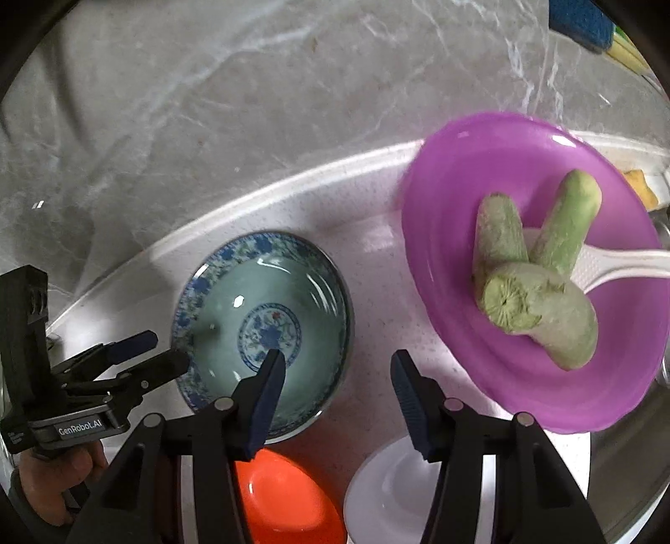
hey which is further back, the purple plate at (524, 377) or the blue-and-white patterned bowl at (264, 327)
It would be the blue-and-white patterned bowl.
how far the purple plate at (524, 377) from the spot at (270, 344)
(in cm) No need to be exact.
Best guess: 19cm.
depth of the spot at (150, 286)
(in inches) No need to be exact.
Close to 10in.
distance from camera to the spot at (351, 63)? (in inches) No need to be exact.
I'd say 4in.
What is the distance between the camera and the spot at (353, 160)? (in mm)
183mm.
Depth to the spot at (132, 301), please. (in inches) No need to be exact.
About 11in from the camera.
